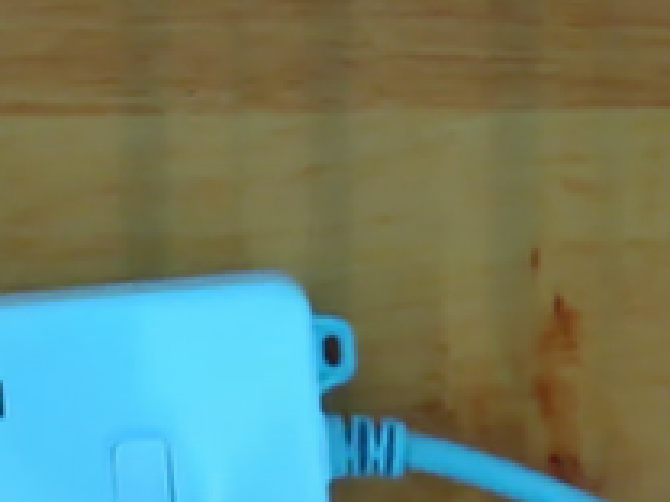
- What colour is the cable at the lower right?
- The cable is light blue.
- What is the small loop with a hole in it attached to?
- The side of the plastic device
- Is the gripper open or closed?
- The gripper can't be seen in this photo, so I can't tell whether it is open or closed.
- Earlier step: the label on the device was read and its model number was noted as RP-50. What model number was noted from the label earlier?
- RP-50
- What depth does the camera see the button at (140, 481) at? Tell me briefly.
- The camera sees the button at (140, 481) at a depth of 28.9 centimetres.
